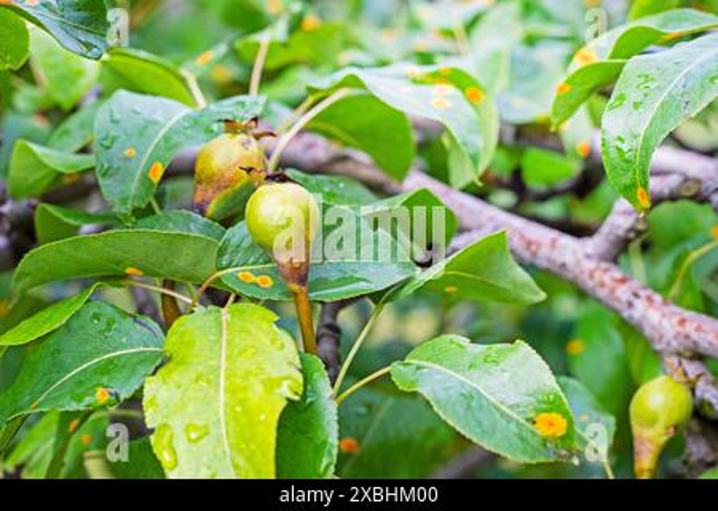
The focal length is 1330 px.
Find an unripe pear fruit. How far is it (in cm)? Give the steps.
Pixel: (287, 241)
Edge pixels: (275, 184), (313, 352)
Span in the image = √((313 - 275)² + (352 - 184)²) = 172 px
Real span ≈ 4.7 cm
Depth = focal length × real span / span in the image = 1330 × 4.7 / 172 = 36.3 cm
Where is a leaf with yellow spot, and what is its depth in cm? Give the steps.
Pixel: (433, 106)
Edge pixels: (350, 67), (497, 142)
Span in the image = √((497 - 350)² + (142 - 67)²) = 165 px
Real span ≈ 5.5 cm
Depth = focal length × real span / span in the image = 1330 × 5.5 / 165 = 44.3 cm
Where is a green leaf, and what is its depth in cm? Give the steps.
Pixel: (120, 257)
Edge pixels: (19, 264), (216, 251)
Span in the image = √((216 - 19)² + (264 - 251)²) = 197 px
Real span ≈ 5.6 cm
Depth = focal length × real span / span in the image = 1330 × 5.6 / 197 = 37.8 cm
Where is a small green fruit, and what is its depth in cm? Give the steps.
Pixel: (656, 420)
Edge pixels: (637, 476), (672, 379)
Span in the image = √((672 - 637)² + (476 - 379)²) = 103 px
Real span ≈ 3.3 cm
Depth = focal length × real span / span in the image = 1330 × 3.3 / 103 = 42.6 cm
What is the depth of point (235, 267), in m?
0.377
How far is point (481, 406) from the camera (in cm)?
35.3
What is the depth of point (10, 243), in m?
0.511
